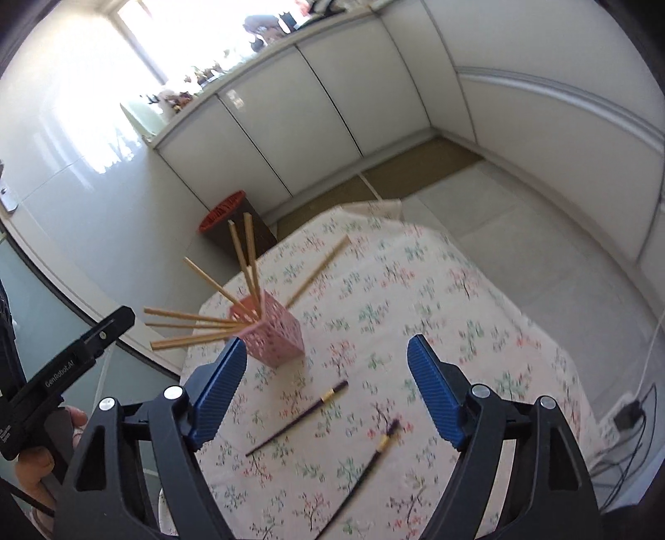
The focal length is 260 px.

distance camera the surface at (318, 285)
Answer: Around 47.0 cm.
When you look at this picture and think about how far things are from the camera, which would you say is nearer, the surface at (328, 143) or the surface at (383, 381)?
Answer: The surface at (383, 381).
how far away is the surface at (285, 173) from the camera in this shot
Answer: Around 116.7 cm.
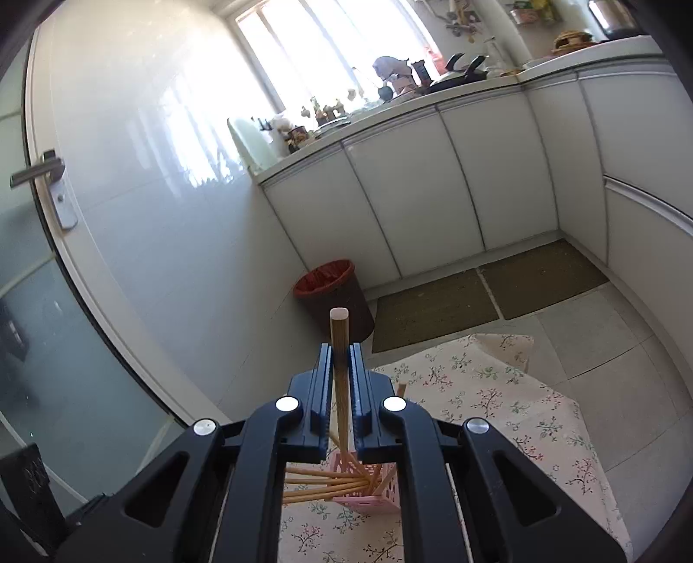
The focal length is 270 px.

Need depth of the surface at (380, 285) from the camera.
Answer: Around 126.0 cm.
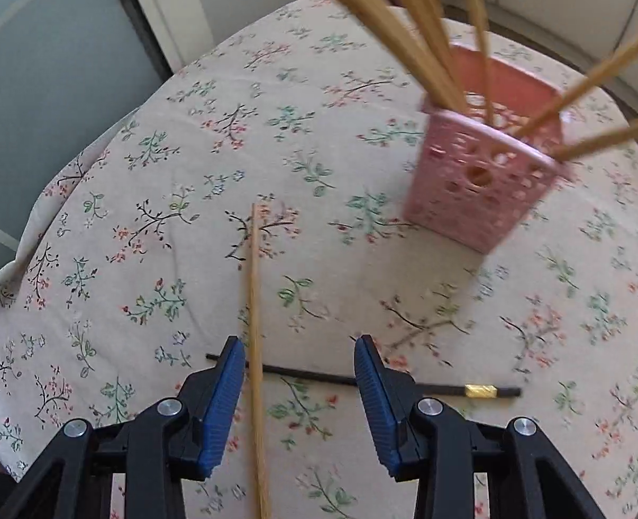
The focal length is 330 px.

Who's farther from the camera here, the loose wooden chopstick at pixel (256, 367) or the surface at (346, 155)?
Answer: The surface at (346, 155).
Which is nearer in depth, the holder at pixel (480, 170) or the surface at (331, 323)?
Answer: The holder at pixel (480, 170).
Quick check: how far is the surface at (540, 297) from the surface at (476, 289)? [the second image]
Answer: Around 28.7 cm.
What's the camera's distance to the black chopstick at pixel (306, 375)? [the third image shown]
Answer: Around 19.0 cm.
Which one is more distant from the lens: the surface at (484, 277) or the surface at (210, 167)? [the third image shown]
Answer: The surface at (210, 167).
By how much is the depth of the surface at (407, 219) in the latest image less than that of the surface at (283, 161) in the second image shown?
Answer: 79.2 cm.
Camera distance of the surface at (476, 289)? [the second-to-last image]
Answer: Around 101.2 cm.
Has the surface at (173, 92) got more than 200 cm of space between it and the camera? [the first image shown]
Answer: No.
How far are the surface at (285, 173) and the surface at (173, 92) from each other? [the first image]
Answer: Around 107.1 cm.
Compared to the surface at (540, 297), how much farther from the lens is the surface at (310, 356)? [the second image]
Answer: Around 30.6 cm.
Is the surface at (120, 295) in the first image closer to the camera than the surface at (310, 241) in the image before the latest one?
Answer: Yes.
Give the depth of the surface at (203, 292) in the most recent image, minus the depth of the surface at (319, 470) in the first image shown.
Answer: -3.7 cm.
